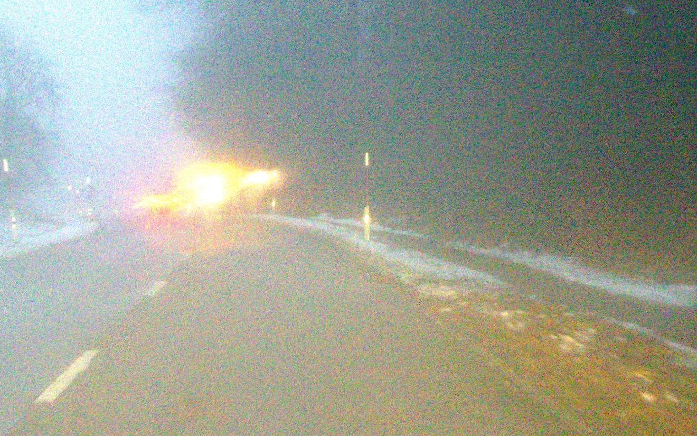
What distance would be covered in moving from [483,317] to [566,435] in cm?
935

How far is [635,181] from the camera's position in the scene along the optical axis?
114 feet

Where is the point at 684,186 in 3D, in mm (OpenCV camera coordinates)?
(6235, -587, 33884)

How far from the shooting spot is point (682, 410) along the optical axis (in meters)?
12.0

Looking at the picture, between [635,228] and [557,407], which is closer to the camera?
[557,407]

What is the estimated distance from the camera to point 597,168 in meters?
35.4

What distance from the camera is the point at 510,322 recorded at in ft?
64.0

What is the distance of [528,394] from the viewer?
1394cm

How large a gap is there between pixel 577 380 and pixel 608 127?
77.6ft

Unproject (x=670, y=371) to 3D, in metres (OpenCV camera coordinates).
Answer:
(2.49, 1.17, 14.11)

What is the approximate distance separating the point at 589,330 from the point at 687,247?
14546mm

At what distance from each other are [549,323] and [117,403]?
7429 mm

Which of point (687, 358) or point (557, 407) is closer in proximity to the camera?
point (557, 407)

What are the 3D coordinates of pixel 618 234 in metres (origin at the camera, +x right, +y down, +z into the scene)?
(5.10, 0.31, 34.44)

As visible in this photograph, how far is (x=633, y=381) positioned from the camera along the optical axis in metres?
13.4

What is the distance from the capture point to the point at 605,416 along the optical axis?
12.5m

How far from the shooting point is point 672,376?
13725 mm

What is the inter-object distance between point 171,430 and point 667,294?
58.4 ft

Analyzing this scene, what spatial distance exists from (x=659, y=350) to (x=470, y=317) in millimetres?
5923

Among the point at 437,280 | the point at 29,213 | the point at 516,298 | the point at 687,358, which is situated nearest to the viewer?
the point at 687,358

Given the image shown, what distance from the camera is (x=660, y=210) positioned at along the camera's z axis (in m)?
33.2

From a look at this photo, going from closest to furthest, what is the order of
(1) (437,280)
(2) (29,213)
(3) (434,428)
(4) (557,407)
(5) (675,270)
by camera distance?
1. (3) (434,428)
2. (4) (557,407)
3. (1) (437,280)
4. (5) (675,270)
5. (2) (29,213)

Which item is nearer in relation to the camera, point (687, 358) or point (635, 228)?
point (687, 358)
